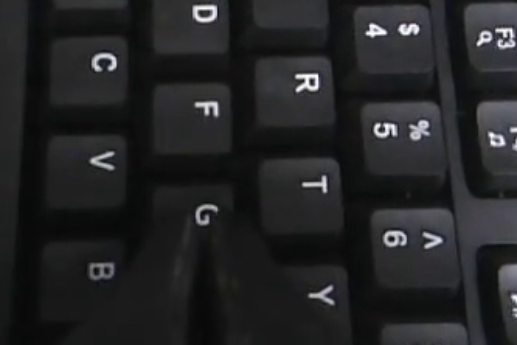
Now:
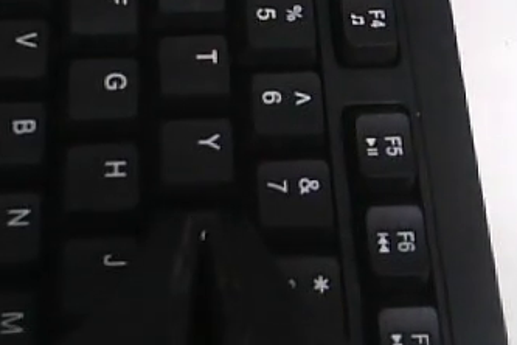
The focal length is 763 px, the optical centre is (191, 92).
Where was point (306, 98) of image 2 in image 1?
[436, 239]
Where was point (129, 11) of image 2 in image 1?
[222, 118]
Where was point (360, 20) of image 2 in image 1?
[500, 141]
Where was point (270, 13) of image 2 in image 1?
[390, 129]
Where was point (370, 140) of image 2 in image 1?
[515, 295]
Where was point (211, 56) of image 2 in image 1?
[321, 183]
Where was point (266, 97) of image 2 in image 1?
[388, 236]
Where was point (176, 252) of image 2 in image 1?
on the gripper
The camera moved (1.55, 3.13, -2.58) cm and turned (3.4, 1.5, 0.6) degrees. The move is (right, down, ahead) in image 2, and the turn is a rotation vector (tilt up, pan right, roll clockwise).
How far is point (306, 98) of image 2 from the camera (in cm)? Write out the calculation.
In image 1: (436, 239)
Lens distortion: small
Corrected for the turn = (436, 239) rotated by (-3.4, -1.5, -0.6) degrees = (419, 283)
Shift in y = 283 − 98 = 185 px
Pixels from centre = 283 − 92 = 191 px
Depth = (focal length × move down − pixels from centre × move ahead) ÷ shift = (763 × 3.13 − 191 × (-2.58)) ÷ 185 = (2388.19 − (-492.78)) ÷ 185 = 2880.97 ÷ 185 = 15.6 cm
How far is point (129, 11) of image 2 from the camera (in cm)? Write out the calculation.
In image 1: (222, 118)
Lens distortion: small
Corrected for the turn = (222, 118) rotated by (-3.4, -1.5, -0.6) degrees = (203, 163)
Shift in y = 163 − 11 = 152 px
Pixels from centre = 163 − 92 = 71 px
Depth = (focal length × move down − pixels from centre × move ahead) ÷ shift = (763 × 3.13 − 71 × (-2.58)) ÷ 152 = (2388.19 − (-183.18)) ÷ 152 = 2571.37 ÷ 152 = 16.9 cm
